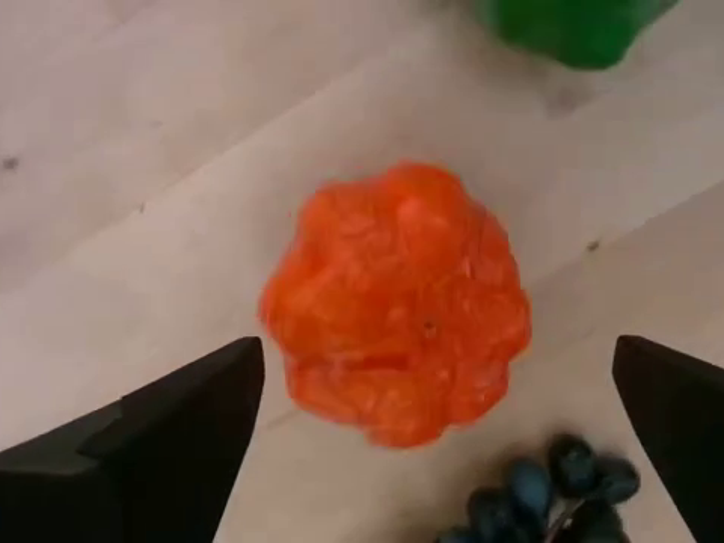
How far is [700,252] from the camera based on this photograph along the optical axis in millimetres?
160

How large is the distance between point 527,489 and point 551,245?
0.087 metres

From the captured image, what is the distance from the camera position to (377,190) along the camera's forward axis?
0.112 metres

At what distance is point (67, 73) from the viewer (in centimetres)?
15.2

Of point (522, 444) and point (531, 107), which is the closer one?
point (531, 107)

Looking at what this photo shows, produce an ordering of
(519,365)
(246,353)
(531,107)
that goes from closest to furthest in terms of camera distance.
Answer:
(246,353) → (531,107) → (519,365)

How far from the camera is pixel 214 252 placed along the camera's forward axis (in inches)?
6.54

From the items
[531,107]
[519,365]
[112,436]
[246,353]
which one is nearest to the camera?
[112,436]

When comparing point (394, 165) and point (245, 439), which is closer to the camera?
point (245, 439)

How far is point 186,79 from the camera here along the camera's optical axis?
0.151 metres

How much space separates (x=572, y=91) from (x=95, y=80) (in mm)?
146

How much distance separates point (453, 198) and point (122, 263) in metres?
0.116

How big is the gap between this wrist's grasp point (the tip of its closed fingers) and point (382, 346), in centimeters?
1.3

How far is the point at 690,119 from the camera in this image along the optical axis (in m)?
0.148

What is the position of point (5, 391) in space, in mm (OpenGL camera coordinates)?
(-129, -44, -183)

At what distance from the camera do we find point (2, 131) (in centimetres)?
15.7

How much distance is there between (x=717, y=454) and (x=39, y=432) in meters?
0.212

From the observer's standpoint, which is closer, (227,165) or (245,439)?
(245,439)

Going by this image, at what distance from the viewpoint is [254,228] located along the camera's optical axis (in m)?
0.163

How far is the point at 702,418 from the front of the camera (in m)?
0.075

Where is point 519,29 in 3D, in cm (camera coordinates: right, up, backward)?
(3.7, 5.7, -11.3)

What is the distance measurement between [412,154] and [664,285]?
9.9 cm

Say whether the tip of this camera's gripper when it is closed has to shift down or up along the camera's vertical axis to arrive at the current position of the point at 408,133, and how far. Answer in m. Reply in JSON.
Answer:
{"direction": "up", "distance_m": 0.063}

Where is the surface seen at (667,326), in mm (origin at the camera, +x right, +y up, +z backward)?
(110, -20, -168)

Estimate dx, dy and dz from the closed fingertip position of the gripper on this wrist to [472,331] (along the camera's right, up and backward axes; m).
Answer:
(0.009, 0.006, -0.005)

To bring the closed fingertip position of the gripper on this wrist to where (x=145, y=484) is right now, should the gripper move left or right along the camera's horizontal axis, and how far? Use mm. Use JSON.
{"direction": "left", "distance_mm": 46}

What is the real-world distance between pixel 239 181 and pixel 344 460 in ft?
0.361
